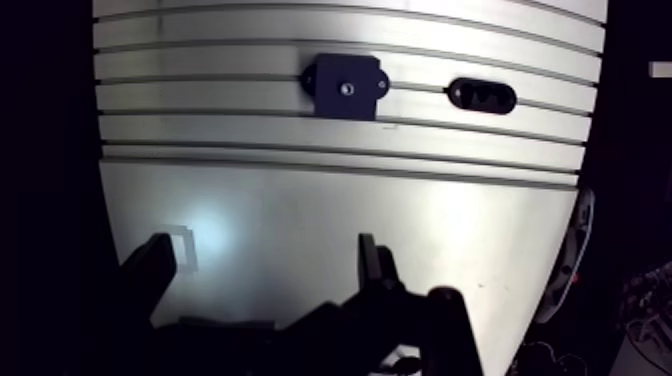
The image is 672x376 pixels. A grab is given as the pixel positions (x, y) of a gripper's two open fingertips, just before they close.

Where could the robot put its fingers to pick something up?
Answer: [[486, 128], [487, 69]]

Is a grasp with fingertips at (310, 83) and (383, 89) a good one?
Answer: Yes

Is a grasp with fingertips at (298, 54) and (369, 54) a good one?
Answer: No

